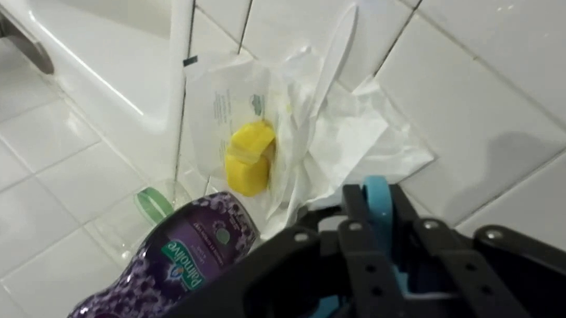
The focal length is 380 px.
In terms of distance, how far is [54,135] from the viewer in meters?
0.627

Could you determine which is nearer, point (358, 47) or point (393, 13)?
point (393, 13)

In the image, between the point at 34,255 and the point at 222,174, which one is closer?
the point at 222,174

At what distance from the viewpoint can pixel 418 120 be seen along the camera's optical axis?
0.820ft

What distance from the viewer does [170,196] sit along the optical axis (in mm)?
589

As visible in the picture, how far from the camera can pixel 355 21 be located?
24.3 centimetres

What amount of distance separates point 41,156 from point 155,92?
21.4cm

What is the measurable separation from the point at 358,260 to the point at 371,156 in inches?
7.28

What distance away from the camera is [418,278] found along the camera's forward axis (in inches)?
4.82

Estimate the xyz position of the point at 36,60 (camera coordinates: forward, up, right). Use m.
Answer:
(0.642, 0.159, -0.395)

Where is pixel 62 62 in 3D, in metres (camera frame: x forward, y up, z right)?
(0.607, 0.147, -0.335)

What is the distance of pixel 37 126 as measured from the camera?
62.9 centimetres

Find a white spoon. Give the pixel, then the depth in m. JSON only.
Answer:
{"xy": [334, 55], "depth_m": 0.265}

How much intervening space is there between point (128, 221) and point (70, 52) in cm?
26.3

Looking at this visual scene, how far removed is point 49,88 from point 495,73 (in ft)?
2.281

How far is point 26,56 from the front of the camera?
0.657 metres

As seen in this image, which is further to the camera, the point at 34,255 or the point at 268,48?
the point at 34,255

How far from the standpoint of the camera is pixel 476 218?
0.853 feet
